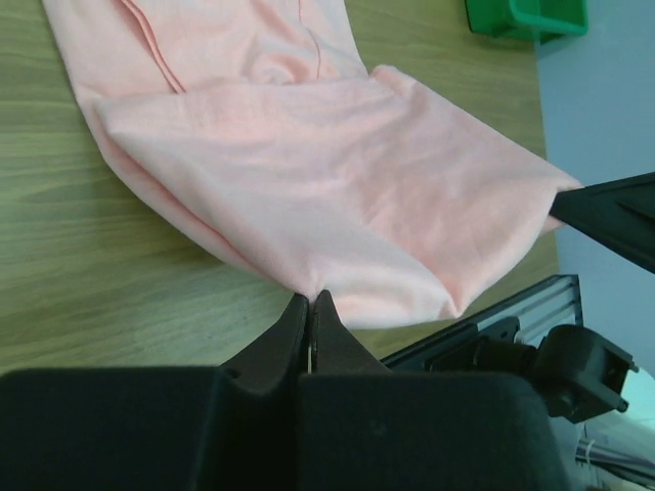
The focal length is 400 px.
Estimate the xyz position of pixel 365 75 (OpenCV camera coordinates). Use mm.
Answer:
(33, -162, 369)

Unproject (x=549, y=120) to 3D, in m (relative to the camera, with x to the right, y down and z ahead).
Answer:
(0.368, -0.219, 0.668)

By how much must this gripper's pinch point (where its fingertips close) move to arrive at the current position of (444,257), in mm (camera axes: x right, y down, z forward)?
(68, -15, 67)

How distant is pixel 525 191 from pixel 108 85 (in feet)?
0.848

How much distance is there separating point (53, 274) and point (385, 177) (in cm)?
20.9

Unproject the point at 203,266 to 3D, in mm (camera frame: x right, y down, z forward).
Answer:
(-90, 11, 284)

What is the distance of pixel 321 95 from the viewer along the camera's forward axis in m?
0.308

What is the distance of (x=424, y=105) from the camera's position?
30.7 cm

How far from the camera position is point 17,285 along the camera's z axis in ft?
0.715

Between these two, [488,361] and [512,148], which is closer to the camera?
[512,148]

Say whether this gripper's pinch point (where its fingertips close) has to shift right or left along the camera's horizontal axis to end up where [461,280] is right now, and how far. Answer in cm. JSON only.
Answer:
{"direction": "right", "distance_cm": 7.3}

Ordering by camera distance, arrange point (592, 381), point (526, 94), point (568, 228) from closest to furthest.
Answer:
point (592, 381) < point (526, 94) < point (568, 228)

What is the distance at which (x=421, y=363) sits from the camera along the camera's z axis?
424mm

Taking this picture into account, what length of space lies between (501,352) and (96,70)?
0.455 m

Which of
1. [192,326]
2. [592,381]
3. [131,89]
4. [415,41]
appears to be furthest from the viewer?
[415,41]

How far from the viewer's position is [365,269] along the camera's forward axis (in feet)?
0.527

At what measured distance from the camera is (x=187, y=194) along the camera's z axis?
20.0 centimetres

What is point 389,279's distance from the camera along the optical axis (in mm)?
167

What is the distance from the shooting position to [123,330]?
0.821 feet

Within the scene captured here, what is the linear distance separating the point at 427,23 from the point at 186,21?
0.297 meters

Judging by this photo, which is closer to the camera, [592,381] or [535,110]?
[592,381]

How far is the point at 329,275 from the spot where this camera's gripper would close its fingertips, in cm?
1.1

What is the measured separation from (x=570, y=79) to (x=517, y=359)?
47.8cm

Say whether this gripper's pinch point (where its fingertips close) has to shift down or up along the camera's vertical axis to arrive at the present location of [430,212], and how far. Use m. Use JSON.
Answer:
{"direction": "up", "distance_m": 0.042}

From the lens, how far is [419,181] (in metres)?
0.257

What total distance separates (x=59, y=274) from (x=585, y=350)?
441mm
